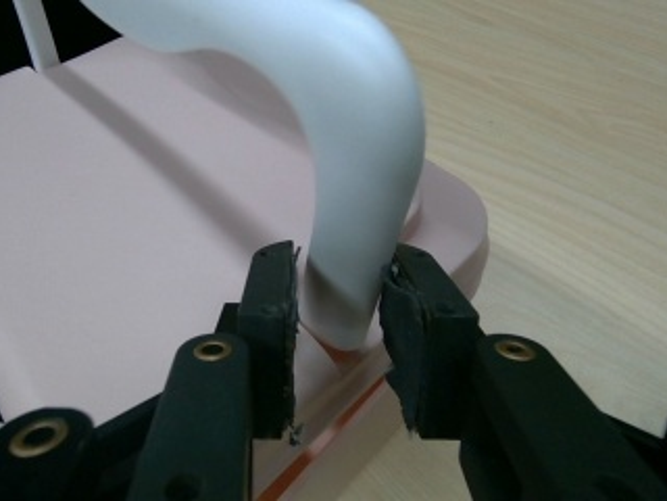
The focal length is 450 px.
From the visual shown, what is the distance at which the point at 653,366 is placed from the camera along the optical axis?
261 millimetres

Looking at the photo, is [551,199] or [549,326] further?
[551,199]

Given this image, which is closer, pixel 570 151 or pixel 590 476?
pixel 590 476

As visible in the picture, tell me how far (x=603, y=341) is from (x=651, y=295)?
0.138ft

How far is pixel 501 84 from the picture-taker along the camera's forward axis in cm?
37.8

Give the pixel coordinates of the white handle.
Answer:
(349, 134)

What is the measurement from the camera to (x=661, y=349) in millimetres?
265

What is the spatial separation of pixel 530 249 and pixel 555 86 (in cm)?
14.9

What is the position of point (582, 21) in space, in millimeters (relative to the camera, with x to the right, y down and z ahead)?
(209, -193, 396)

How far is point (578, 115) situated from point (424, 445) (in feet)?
0.87

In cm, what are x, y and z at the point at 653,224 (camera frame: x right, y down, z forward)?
(20.2, -1.7, 30.1)

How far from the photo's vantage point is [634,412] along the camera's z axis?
25.2 cm

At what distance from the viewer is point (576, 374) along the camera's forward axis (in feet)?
0.87

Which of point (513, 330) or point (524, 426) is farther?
point (513, 330)

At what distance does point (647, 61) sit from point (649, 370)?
0.802ft

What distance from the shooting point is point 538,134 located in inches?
13.70

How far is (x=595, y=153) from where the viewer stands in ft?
1.09

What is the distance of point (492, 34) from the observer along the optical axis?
0.41 meters

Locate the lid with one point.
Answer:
(99, 220)
